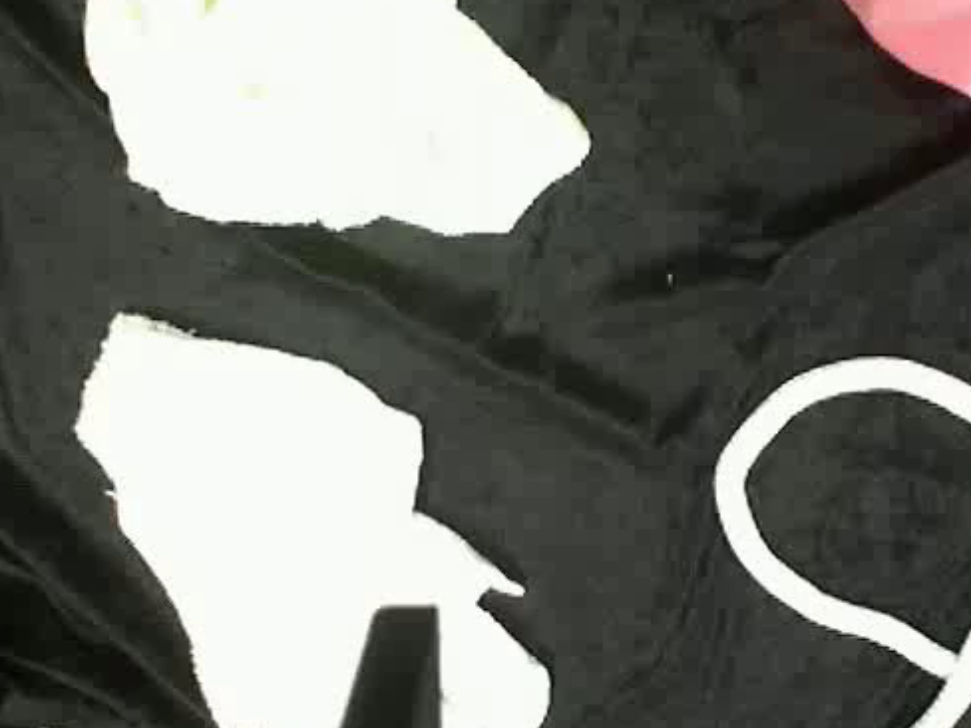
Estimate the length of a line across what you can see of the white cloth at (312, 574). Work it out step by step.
True size ≈ 12.5 cm
Edge pixels: (187, 635), (430, 519)
Apparent size = sqrt((430 - 187)^2 + (635 - 519)^2) = 269 px
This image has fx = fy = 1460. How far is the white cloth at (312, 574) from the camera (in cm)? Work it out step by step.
Distance = focal length * true size / apparent size = 1460 * 12.5 / 269 = 67.8 cm
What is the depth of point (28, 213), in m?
0.631
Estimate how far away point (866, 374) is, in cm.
65.3
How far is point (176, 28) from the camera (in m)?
0.526
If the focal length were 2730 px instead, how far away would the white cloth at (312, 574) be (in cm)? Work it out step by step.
Distance = focal length * true size / apparent size = 2730 * 12.5 / 269 = 126.9 cm
